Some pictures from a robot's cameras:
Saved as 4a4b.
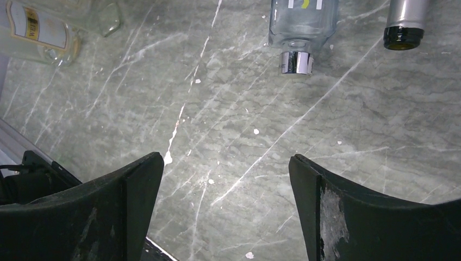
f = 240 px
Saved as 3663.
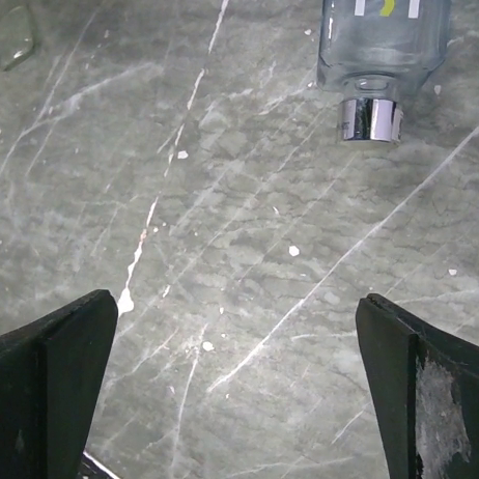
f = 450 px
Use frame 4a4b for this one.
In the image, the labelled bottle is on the right.
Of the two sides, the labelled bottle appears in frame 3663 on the right.
